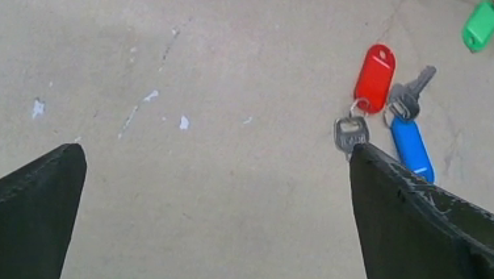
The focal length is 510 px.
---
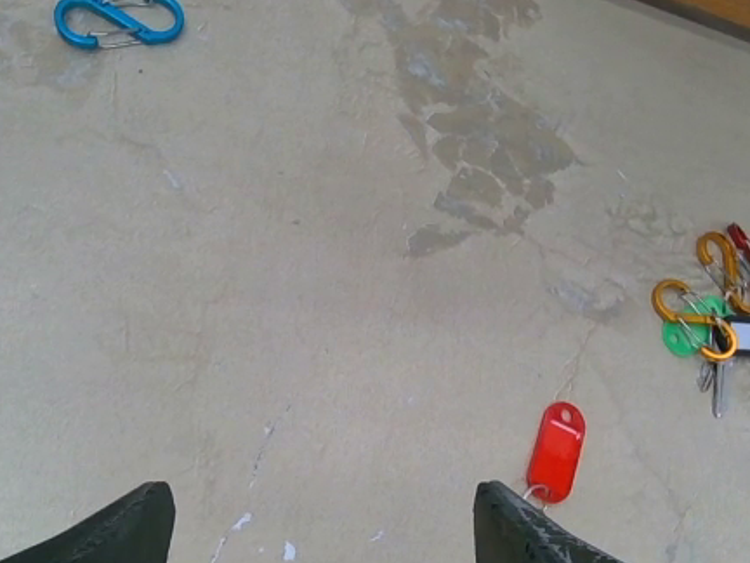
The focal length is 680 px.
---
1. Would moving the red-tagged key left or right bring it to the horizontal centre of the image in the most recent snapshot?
left
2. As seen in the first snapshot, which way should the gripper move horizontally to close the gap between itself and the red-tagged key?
right
